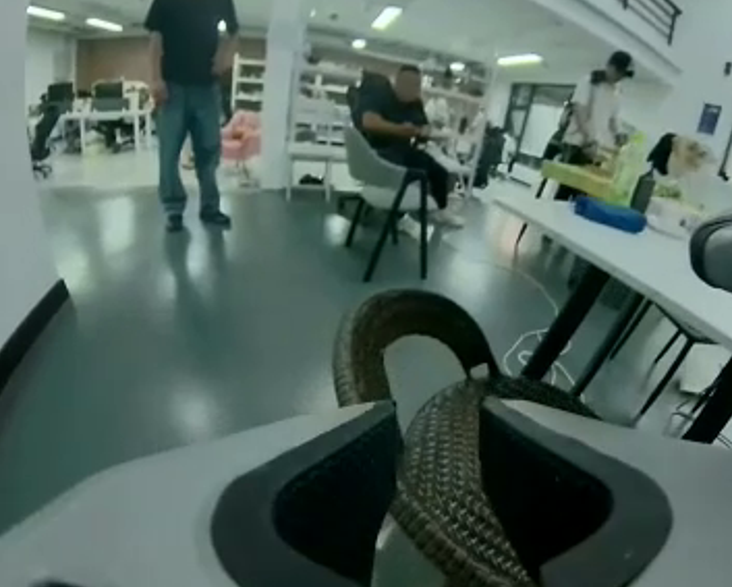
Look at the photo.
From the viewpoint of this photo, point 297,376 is 111.6 cm away.
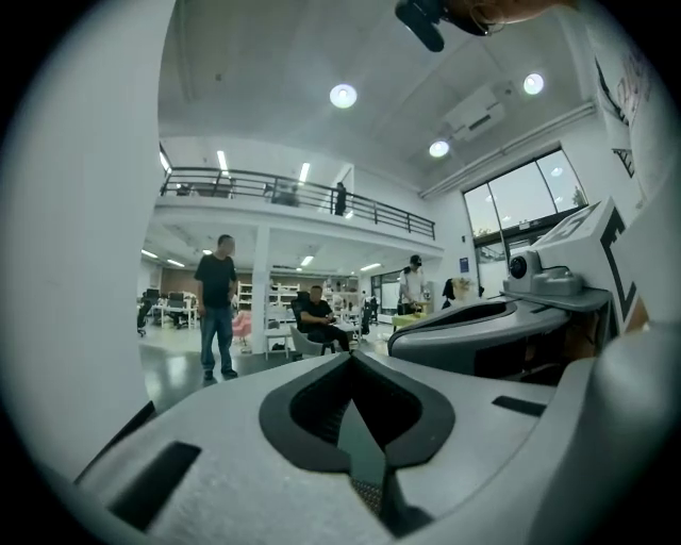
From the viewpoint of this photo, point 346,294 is 350.2 cm away.
